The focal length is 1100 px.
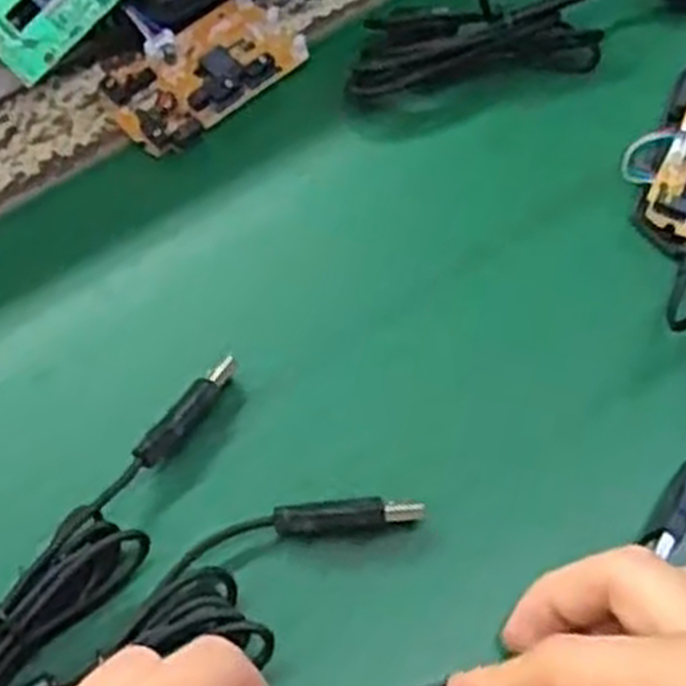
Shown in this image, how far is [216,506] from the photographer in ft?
1.187

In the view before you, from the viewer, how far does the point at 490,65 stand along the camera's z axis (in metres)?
0.447

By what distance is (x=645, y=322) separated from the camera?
0.393m

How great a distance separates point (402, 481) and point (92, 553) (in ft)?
0.344

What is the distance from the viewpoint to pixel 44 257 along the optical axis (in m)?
0.409

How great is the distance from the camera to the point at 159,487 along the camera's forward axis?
364mm

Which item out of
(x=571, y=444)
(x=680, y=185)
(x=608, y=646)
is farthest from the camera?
(x=680, y=185)

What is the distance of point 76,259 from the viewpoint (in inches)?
16.15

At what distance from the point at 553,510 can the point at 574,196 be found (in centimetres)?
12.6

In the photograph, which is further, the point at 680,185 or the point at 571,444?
the point at 680,185

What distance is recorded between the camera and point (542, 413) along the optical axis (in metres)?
0.379

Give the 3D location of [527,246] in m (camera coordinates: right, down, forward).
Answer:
(0.068, -0.036, 0.416)

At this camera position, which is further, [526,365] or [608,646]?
[526,365]

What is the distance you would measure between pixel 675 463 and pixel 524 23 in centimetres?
18.4

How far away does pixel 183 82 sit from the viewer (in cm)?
44.4

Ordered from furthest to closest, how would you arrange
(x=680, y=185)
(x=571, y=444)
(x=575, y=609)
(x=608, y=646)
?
(x=680, y=185)
(x=571, y=444)
(x=575, y=609)
(x=608, y=646)

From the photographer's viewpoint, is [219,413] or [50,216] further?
[50,216]

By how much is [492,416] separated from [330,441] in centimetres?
5.6

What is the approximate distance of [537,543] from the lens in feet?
1.172

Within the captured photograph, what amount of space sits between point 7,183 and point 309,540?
190 millimetres

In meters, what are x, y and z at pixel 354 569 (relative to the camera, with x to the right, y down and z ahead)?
(0.003, 0.072, 0.352)

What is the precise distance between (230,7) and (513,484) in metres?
0.234

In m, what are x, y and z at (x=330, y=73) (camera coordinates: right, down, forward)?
(-0.005, -0.110, 0.452)
